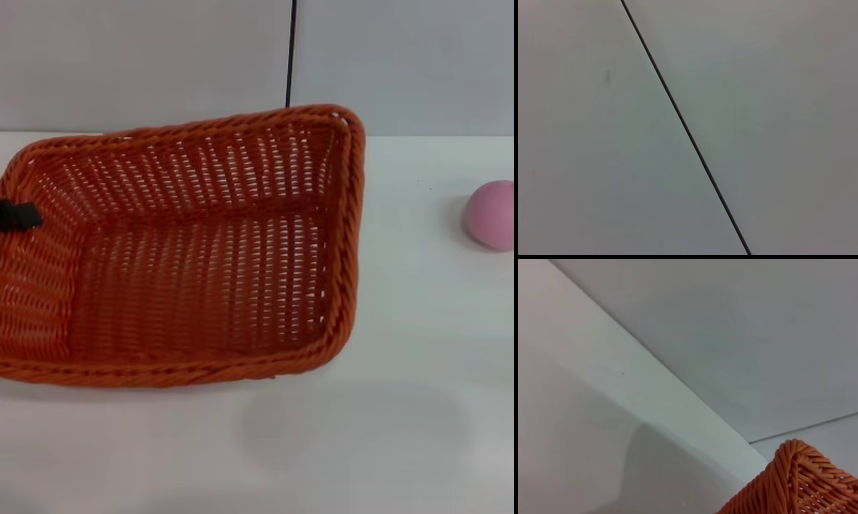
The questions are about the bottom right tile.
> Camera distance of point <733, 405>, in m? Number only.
0.394
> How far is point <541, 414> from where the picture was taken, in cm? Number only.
20.4
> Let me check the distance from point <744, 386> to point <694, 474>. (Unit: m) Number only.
0.110
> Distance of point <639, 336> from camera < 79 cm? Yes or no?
Yes
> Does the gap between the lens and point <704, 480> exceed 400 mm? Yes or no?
No
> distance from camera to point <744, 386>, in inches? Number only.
14.4
